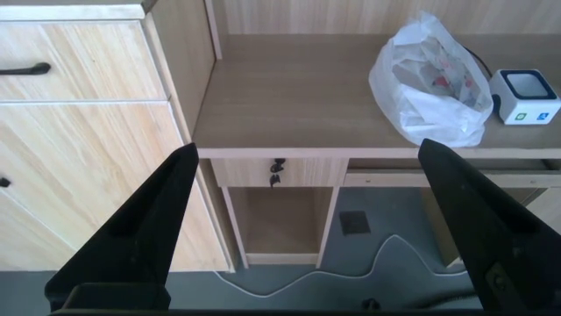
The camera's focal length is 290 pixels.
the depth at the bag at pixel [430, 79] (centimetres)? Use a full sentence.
The range from the camera to the bag at pixel [430, 79] is 69cm.
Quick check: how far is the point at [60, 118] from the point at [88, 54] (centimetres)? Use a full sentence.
The distance separating the point at [60, 118] and the point at [88, 54] is roughly 15cm.
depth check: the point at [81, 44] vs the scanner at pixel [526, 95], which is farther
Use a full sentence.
Given the point at [81, 44] and the scanner at pixel [526, 95], the farther one from the lens is the scanner at pixel [526, 95].
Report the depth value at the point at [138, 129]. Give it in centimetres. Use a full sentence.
The range from the camera to the point at [138, 129] is 51cm.
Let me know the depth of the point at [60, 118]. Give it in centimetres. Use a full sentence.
The point at [60, 118] sits 49cm from the camera.
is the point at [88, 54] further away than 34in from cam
No.
